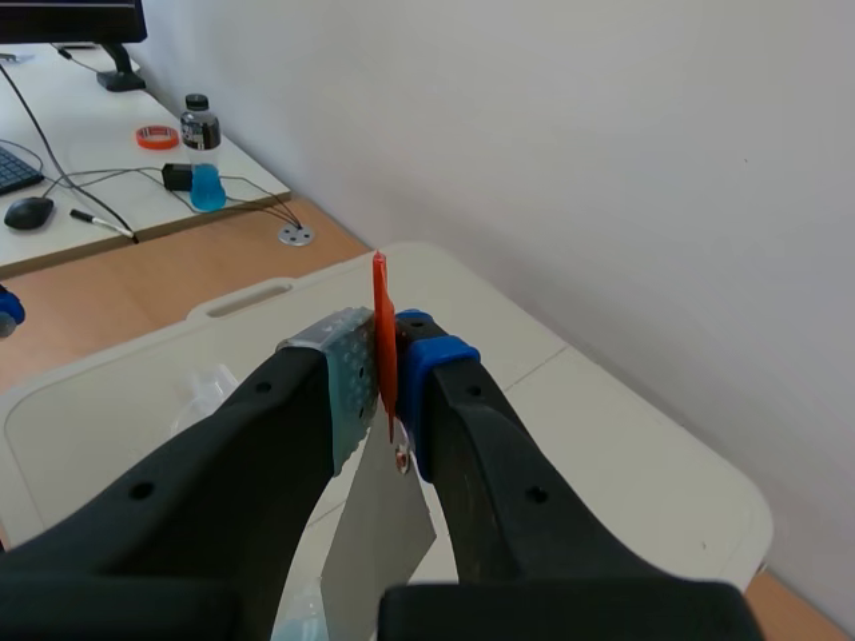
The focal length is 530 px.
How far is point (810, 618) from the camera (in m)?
0.660
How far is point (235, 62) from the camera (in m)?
1.159
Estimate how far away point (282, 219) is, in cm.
111.7
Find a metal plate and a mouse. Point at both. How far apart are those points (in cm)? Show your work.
Metal plate: pixel (295, 237), depth ≈ 107.4 cm
Mouse: pixel (28, 214), depth ≈ 93.8 cm
Offset across the image ≈ 45.4 cm
Depth offset = 107.4 - 93.8 = 13.6 cm
Distance = √(offset across the image² + depth offset²) = √(45.4² + 13.6²) = 47.4 cm
